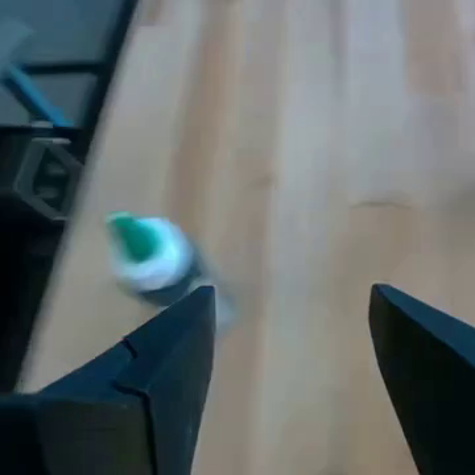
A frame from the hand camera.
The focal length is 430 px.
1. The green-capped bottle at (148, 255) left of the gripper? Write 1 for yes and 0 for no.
1
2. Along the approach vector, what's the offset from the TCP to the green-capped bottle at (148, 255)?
2.4 inches
